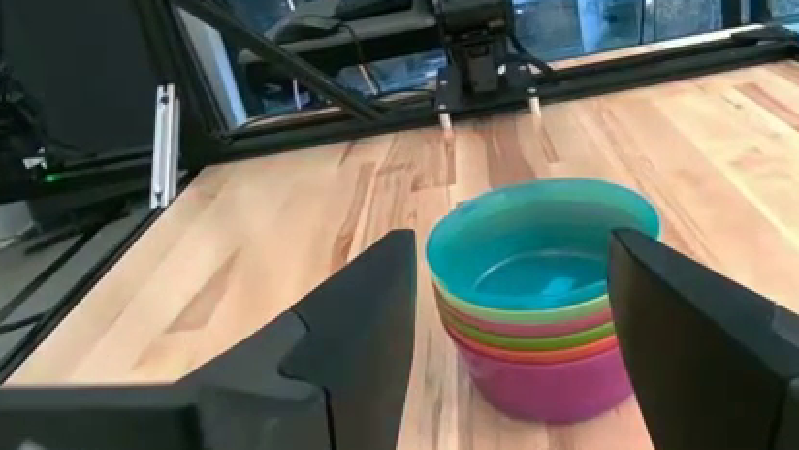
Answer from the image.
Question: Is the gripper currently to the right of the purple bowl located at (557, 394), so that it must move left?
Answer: No.

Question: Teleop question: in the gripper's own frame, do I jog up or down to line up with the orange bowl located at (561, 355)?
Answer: down

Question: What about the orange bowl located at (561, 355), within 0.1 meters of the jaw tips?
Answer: No.

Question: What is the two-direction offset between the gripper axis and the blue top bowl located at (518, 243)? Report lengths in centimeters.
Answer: right 2.3, then down 12.1

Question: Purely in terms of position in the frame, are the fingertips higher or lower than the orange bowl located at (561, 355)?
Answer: Higher.

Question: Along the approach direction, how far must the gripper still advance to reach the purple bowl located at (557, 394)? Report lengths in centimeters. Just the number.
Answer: 13.6

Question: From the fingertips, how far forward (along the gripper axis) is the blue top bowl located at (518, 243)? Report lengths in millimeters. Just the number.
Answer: 219

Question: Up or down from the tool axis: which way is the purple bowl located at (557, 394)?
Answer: down

